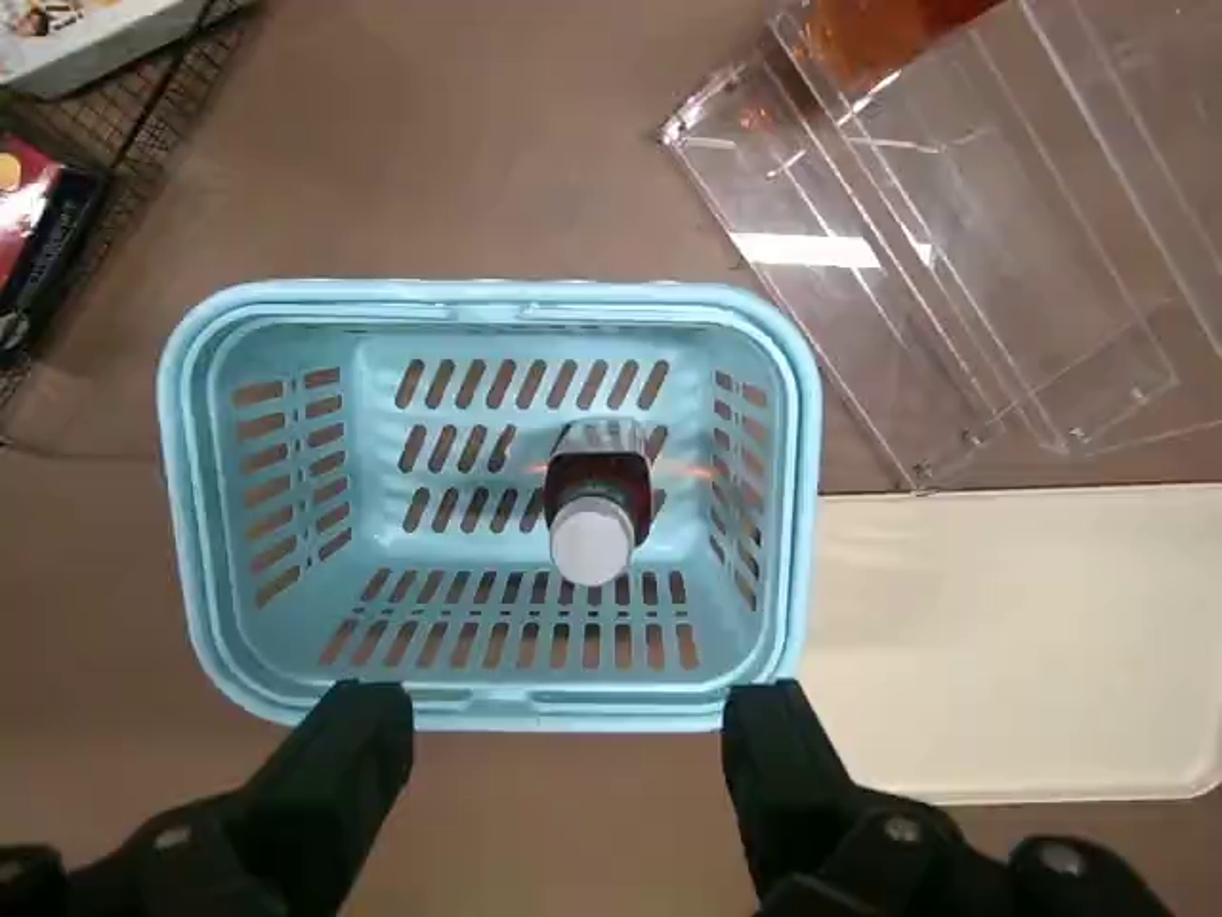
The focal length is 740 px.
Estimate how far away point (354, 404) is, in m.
0.527
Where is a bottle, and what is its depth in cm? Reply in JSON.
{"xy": [596, 486], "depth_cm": 38.4}
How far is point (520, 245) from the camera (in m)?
0.513
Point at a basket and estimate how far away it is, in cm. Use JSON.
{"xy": [358, 430], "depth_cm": 53.3}
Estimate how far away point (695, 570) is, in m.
0.528
